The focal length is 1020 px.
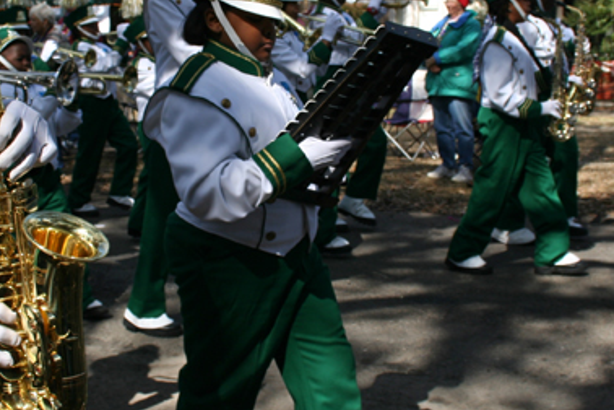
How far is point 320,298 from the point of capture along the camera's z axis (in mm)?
3376

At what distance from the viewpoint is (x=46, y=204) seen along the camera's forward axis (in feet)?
21.5

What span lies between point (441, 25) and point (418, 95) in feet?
9.17

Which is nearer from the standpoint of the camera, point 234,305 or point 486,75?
point 234,305

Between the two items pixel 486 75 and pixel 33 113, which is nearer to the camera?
pixel 33 113

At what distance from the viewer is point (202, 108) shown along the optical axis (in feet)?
10.5

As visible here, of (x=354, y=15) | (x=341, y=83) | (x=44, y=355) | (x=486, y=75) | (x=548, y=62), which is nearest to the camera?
(x=44, y=355)

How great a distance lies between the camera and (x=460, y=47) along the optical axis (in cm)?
1189

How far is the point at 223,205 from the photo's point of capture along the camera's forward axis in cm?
307

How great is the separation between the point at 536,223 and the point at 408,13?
36.5m

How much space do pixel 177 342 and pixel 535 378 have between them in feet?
6.66

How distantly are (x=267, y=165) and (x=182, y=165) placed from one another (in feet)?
1.08

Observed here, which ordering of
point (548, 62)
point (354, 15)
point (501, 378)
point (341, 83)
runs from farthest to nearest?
point (354, 15) → point (548, 62) → point (501, 378) → point (341, 83)

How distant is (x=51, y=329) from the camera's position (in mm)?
2400

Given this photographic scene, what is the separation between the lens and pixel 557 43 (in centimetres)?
864

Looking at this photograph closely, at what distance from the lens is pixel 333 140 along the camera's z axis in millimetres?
3113

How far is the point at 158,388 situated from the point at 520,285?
2964 mm

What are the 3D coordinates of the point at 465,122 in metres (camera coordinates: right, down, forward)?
(1.81, -0.94, 11.71)

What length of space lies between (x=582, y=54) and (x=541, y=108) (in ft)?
7.75

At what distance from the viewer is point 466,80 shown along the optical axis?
11668 mm

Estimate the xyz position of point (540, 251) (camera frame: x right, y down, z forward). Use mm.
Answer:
(1673, 328, 7417)

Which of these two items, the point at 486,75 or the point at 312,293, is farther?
the point at 486,75

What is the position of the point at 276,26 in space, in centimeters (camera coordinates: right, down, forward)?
(-10, -61, 347)
